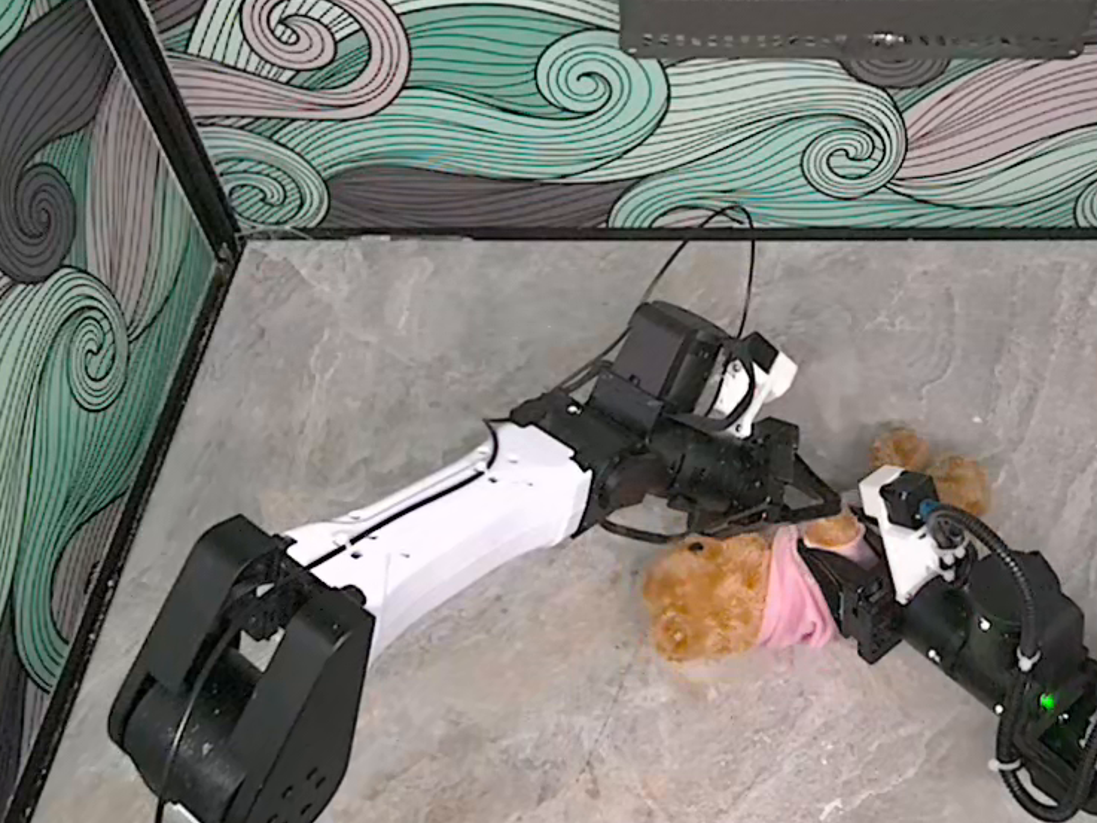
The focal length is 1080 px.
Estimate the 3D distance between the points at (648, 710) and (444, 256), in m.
0.568
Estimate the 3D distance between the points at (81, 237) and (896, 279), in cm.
81.6
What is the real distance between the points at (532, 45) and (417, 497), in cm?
66.0
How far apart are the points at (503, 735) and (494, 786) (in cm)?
3.9
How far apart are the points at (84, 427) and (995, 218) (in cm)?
97.6
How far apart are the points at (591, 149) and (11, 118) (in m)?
0.534
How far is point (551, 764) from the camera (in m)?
0.862
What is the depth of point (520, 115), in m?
1.172
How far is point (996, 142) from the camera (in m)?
1.186
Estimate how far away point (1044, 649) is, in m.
0.655
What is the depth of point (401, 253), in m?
1.226
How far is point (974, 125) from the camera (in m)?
1.175
